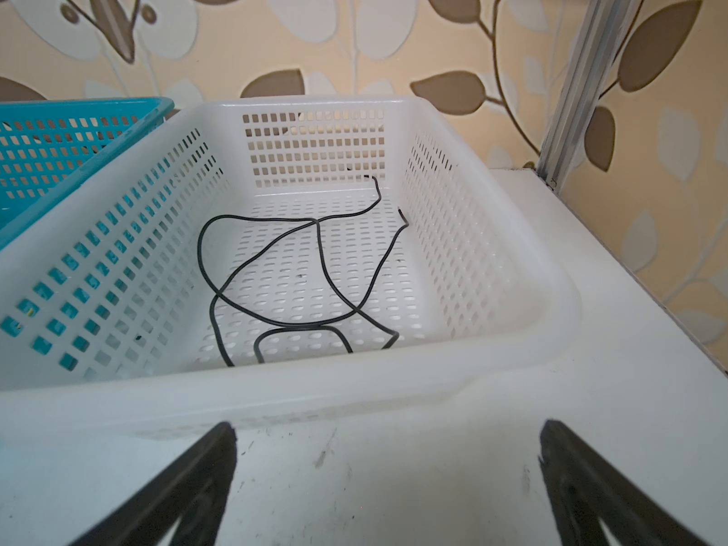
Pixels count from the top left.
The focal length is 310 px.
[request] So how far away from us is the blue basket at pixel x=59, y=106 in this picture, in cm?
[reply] around 35.9 cm
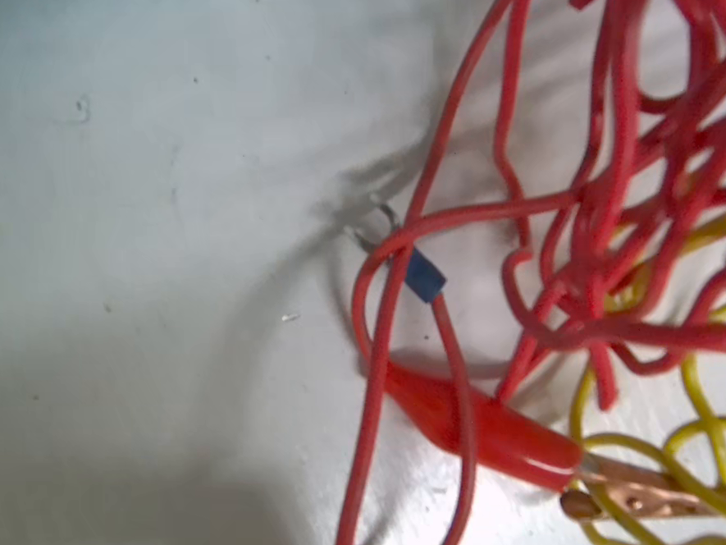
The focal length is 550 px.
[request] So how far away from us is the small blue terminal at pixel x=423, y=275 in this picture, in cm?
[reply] around 11.6 cm
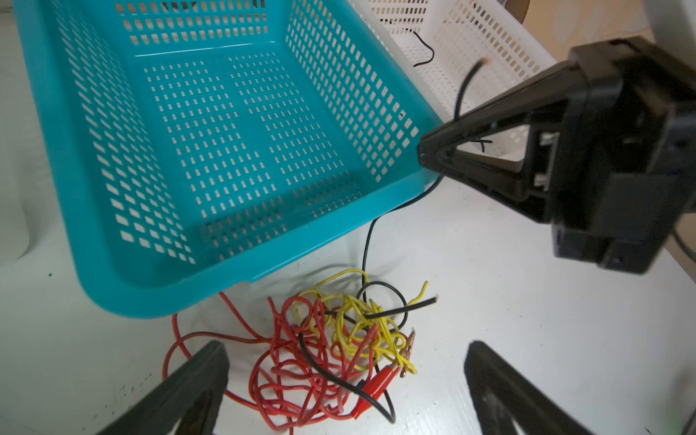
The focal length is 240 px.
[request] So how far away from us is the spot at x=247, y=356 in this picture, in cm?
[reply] around 20.1 cm
